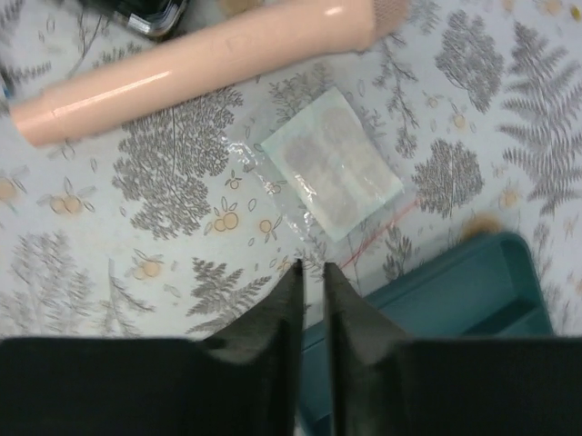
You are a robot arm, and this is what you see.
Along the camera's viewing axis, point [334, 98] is 26.8 centimetres out.
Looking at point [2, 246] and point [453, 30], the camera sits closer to point [2, 246].
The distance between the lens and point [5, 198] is 24.2 centimetres.
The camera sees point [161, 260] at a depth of 26.4 centimetres.
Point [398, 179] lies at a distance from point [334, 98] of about 7.4 centimetres.
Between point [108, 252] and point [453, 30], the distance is 28.7 centimetres.
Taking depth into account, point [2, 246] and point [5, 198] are 2.9 centimetres apart.
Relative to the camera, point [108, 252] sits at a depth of 25.7 centimetres.
